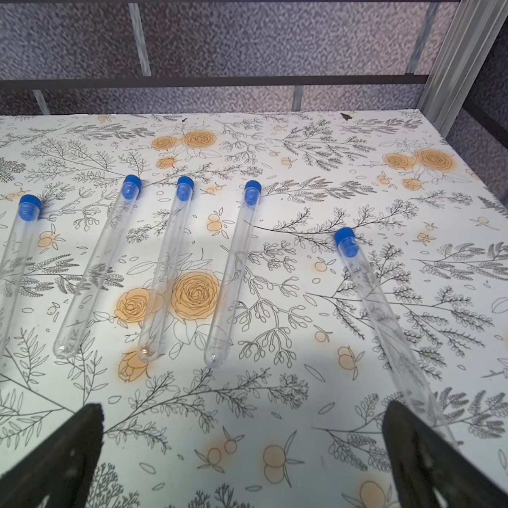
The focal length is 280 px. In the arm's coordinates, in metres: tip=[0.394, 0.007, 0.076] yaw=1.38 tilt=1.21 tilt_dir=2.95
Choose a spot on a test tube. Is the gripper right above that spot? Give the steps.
Test tube: at (78, 321)
Going straight down, the gripper lands at: (241, 457)
Offset right in the picture ≈ -0.106 m
Offset up in the picture ≈ 0.068 m
Picture right, in the arm's axes = (cos(yaw), sin(yaw)) = (cos(1.38), sin(1.38)) = (0.190, 0.982)
Picture up, in the arm's axes = (-sin(yaw), cos(yaw)) = (-0.982, 0.190)
Move = offset right × picture right + offset up × picture up = -0.106 × (0.190, 0.982) + 0.068 × (-0.982, 0.190) = (-0.087, -0.091) m
New position = tip + move = (0.394, 0.007) + (-0.087, -0.091) = (0.307, -0.084) m
Length of the move = √((-0.087)² + (-0.091)²) = 0.126 m
Lined up (within 0.02 m)? 0.126 ≥ 0.02, so no
